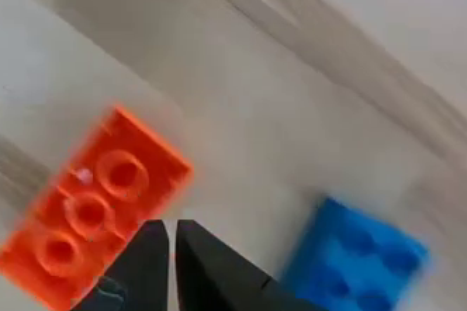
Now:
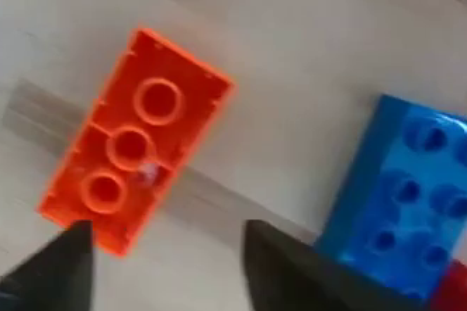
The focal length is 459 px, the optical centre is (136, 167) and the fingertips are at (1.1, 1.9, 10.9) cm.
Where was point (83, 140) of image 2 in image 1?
[47, 201]
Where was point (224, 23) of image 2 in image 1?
[193, 111]
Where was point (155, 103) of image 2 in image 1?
[119, 176]
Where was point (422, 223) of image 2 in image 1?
out of view
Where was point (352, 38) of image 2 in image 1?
[302, 143]
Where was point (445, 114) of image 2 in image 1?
[375, 222]
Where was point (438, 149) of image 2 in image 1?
[366, 252]
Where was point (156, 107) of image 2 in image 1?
[120, 180]
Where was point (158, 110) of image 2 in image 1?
[120, 182]
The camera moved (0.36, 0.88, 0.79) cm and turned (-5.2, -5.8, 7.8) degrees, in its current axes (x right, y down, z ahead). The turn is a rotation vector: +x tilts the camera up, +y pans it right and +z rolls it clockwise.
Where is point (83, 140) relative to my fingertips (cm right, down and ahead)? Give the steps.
Match in image 1: (47, 201)
Lens distortion: small
Without the rotation = (47, 201) rotated by (5.2, 5.8, -7.8) degrees = (97, 168)
Disparity in y = 168 - 140 = 28 px
Pixels from centre = 168 - 167 = 1 px
Depth = (focal length * move down - pixels from centre * move ahead) / disparity = (459 * 0.88 - 1 * 0.79) / 28 = (403.92 - 0.79) / 28 = 403.13 / 28 = 14.4 cm
Right of the camera = (x - centre x) * depth / focal length = (83 - 136) * 14.4 / 459 = -1.7 cm
Down from the camera = (y - centre y) * depth / focal length = (140 - 167) * 14.4 / 459 = -0.8 cm
From the fingertips = (right, down, depth) - fingertips = (-1.7, -0.8, 14.4) - (1.1, 1.9, 10.9) = (-2.8, -2.7, 3.5) cm
Between the fingers? no
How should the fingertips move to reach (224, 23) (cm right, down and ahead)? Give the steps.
Match in image 1: (193, 111)
Lens distortion: small
Without the rotation = (193, 111) rotated by (5.2, 5.8, -7.8) degrees = (231, 56)
Disparity in y = 56 - 23 = 33 px
Pixels from centre = 56 - 167 = -111 px
Depth = (focal length * move down - pixels from centre * move ahead) / disparity = (459 * 0.88 - (-111) * 0.79) / 33 = (403.92 - (-87.69)) / 33 = 491.61 / 33 = 14.9 cm
Right of the camera = (x - centre x) * depth / focal length = (224 - 136) * 14.9 / 459 = 2.9 cm
Down from the camera = (y - centre y) * depth / focal length = (23 - 167) * 14.9 / 459 = -4.7 cm
From the fingertips = (right, down, depth) - fingertips = (2.9, -4.7, 14.9) - (1.1, 1.9, 10.9) = (1.8, -6.6, 4.0) cm
Between the fingers? no
